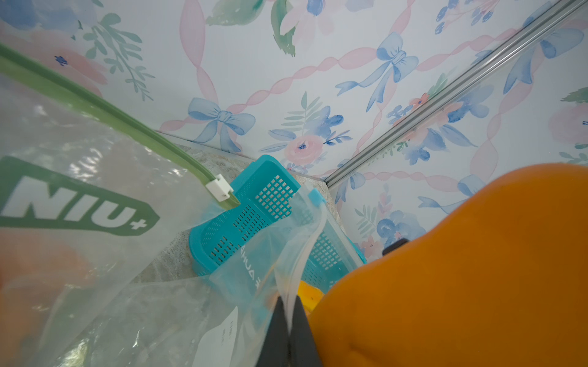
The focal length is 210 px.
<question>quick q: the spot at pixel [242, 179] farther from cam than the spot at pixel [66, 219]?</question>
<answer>yes</answer>
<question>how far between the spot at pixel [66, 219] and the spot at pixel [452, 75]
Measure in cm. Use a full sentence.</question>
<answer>The distance of the spot at pixel [66, 219] from the spot at pixel [452, 75] is about 78.2 cm.</answer>
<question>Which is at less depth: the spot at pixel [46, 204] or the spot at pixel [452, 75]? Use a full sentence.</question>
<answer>Between the spot at pixel [46, 204] and the spot at pixel [452, 75], the one closer to the camera is the spot at pixel [46, 204].</answer>
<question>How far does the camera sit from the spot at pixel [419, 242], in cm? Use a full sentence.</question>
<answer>The spot at pixel [419, 242] appears at a camera distance of 8.1 cm.</answer>
